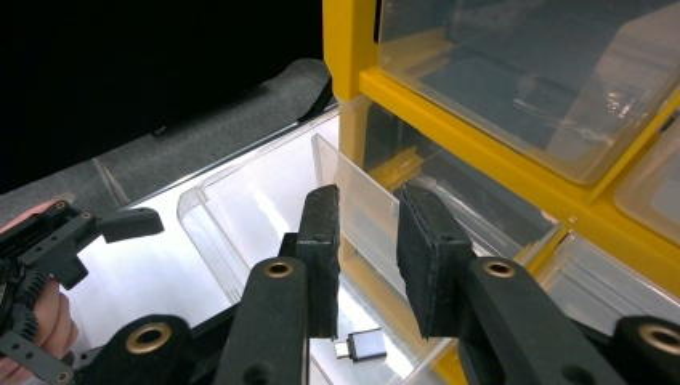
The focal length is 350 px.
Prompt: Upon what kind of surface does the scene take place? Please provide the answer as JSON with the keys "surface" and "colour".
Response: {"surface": "flat tabletop", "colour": "white"}

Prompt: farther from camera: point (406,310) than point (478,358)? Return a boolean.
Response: true

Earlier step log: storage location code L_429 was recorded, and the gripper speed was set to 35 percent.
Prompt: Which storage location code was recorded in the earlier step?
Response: The recorded storage location code was L_429.

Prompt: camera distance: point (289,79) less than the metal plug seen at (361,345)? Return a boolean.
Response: false

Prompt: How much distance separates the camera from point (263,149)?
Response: ~6.8 inches

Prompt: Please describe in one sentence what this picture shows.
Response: A black two-fingered gripper is positioned over an open clear plastic drawer that holds a small grey item with a metal connector, beside a yellow-framed storage unit, while a hand and another black gripper are visible at the left.

